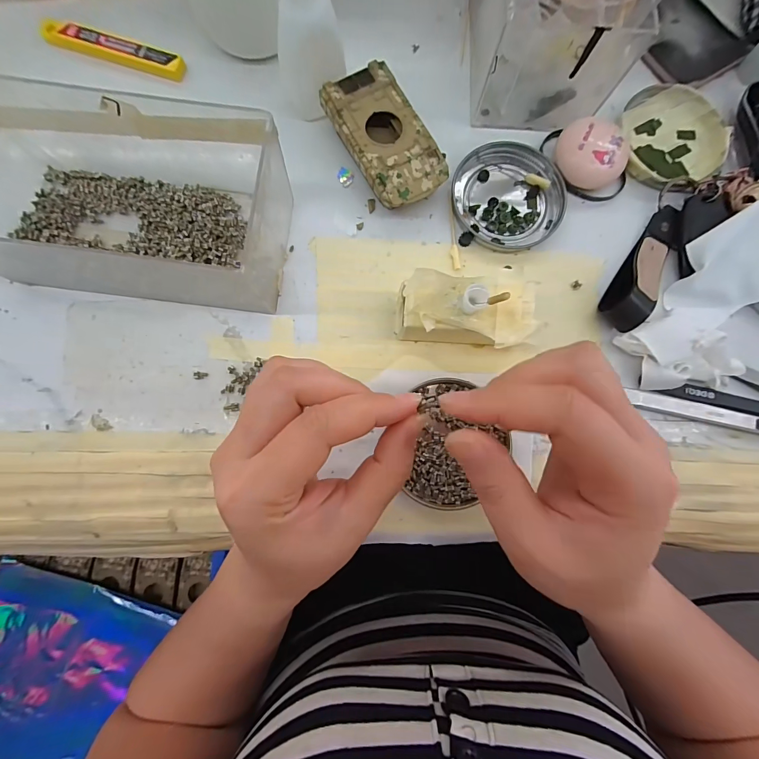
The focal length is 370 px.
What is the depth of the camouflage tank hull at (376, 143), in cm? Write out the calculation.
Edges: (348, 75), (424, 199)
Physical span ≈ 10.1 cm
Apparent span = √((424 - 348)² + (199 - 75)²) = 145 px
Depth = focal length × physical span / apparent span = 370 × 10.1 / 145 = 25.8 cm
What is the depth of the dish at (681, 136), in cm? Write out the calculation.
Edges: (622, 130), (730, 131)
Physical span ≈ 8.0 cm
Apparent span = √((730 - 622)² + (131 - 130)²) = 108 px
Depth = focal length × physical span / apparent span = 370 × 8.0 / 108 = 27.4 cm
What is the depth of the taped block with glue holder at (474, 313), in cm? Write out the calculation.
Edges: (398, 306), (535, 318)
Physical span ≈ 8.6 cm
Apparent span = √((535 - 398)² + (318 - 306)²) = 138 px
Depth = focal length × physical span / apparent span = 370 × 8.6 / 138 = 23.1 cm
